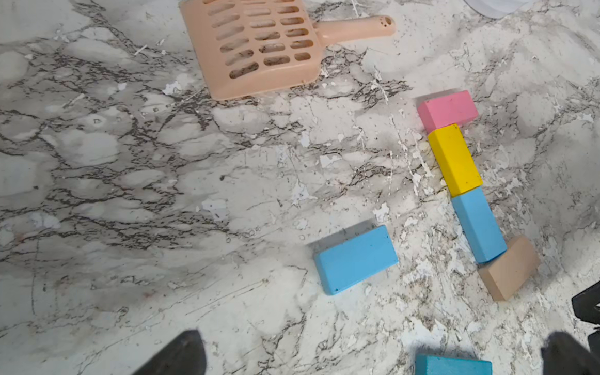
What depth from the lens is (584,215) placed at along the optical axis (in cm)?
33.8

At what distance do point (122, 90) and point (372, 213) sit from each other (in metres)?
0.20

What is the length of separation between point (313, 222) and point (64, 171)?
0.521 ft

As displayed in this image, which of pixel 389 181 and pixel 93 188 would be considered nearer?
pixel 93 188

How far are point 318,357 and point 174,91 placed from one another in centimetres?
20.4

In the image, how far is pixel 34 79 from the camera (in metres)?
0.26

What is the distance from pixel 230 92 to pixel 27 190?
0.419 ft

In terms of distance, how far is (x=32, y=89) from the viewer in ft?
0.84

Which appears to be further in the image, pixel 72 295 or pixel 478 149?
pixel 478 149

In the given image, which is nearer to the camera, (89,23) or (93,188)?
(93,188)

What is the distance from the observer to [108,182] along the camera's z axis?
251 millimetres

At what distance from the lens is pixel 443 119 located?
305 millimetres

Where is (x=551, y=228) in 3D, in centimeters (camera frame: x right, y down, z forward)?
(26.0, 4.1, 32.3)

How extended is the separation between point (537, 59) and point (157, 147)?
1.445ft

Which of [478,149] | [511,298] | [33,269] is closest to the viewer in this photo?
[33,269]

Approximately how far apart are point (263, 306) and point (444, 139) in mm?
198

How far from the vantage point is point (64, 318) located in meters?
0.23

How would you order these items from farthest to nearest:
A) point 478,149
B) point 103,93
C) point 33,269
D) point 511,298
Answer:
point 478,149, point 511,298, point 103,93, point 33,269

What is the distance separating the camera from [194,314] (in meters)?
0.24

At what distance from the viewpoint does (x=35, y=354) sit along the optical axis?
224 mm

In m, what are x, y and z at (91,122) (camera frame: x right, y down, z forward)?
(-0.132, -0.042, 0.258)

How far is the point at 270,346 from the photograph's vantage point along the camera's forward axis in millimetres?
246

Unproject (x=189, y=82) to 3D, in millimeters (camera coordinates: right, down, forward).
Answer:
(-80, -75, 278)
